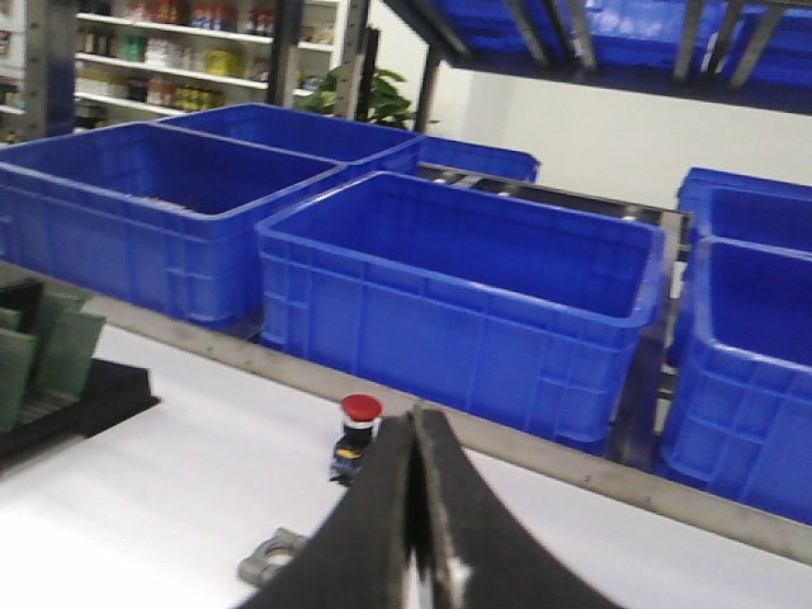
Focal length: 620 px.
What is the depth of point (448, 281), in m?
0.621
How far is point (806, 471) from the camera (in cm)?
54.6
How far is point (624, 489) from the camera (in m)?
0.609
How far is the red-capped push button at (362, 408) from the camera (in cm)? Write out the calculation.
True span ≈ 3.5 cm
Edges: (343, 408), (382, 408)
Span in the image = 382 - 343 = 39 px
Distance from the camera = focal length × true span / span in the image = 620 × 3.5 / 39 = 55.6 cm
